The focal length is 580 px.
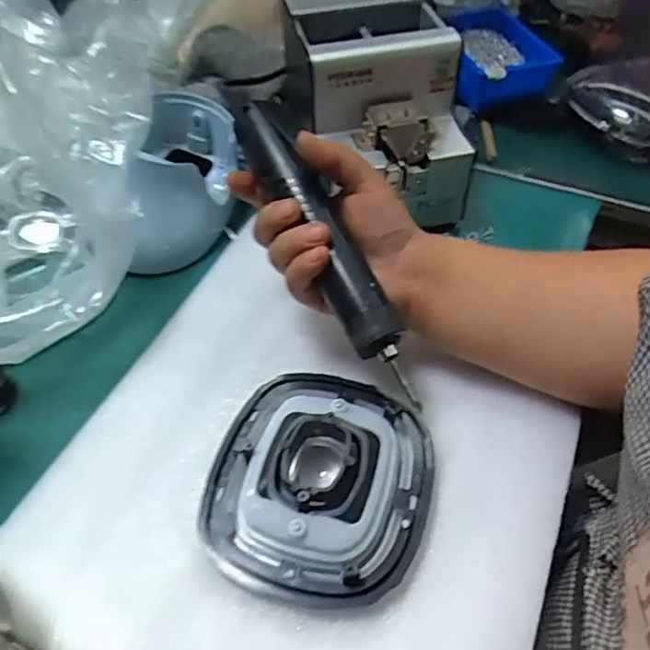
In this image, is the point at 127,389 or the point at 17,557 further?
the point at 127,389

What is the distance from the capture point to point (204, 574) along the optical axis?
13.19 inches

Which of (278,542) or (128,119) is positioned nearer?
(278,542)

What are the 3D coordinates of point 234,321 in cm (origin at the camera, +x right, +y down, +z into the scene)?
(-7.0, -0.2, 44.6)

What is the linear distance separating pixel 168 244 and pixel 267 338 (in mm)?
138

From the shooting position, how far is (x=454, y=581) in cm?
33.0

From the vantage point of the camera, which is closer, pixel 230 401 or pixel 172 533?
pixel 172 533

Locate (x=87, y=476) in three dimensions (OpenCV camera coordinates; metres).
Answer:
(-0.153, 0.098, 0.373)

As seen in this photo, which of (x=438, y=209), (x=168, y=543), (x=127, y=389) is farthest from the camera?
(x=438, y=209)

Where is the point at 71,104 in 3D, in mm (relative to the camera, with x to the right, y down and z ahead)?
(-212, -185, 483)

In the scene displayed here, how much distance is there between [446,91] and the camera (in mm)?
484

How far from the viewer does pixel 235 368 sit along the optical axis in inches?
16.49

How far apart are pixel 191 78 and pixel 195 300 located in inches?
12.81

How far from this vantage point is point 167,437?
1.271ft

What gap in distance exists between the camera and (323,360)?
0.42 meters

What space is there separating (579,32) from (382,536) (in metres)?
0.69

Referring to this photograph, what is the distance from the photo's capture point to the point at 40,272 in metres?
0.51

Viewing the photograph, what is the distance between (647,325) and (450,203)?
0.24m

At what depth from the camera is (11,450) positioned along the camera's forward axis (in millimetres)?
409

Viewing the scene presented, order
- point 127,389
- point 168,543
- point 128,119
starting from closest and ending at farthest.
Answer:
1. point 168,543
2. point 127,389
3. point 128,119

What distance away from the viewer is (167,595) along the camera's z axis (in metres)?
0.33

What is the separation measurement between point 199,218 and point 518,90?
15.02 inches

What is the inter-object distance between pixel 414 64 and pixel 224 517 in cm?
36.5
